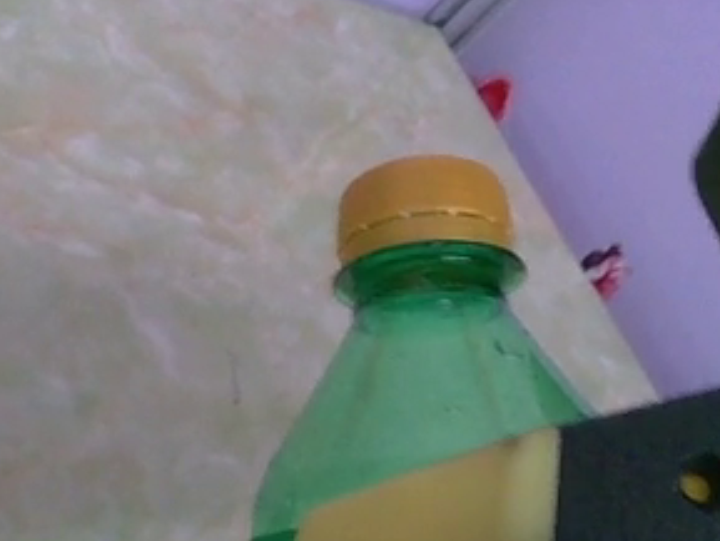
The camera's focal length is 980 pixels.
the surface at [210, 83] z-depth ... 52 centimeters
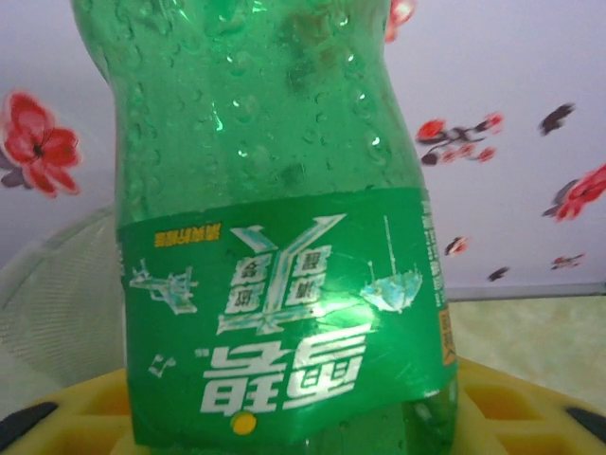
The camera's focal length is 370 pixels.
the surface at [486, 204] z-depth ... 54 centimeters
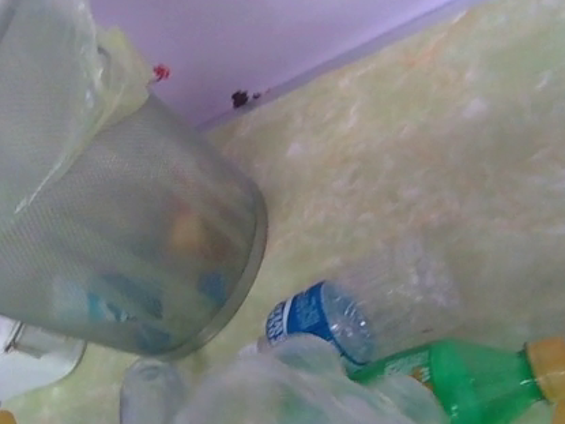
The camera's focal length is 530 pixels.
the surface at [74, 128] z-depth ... 34 centimeters
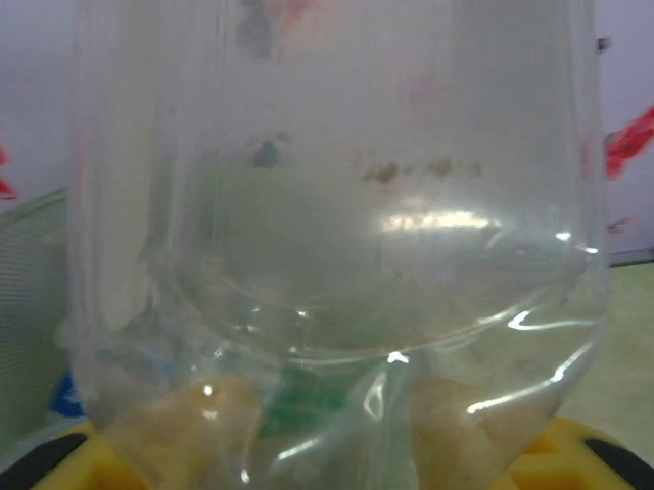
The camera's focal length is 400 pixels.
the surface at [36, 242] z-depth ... 24 centimeters
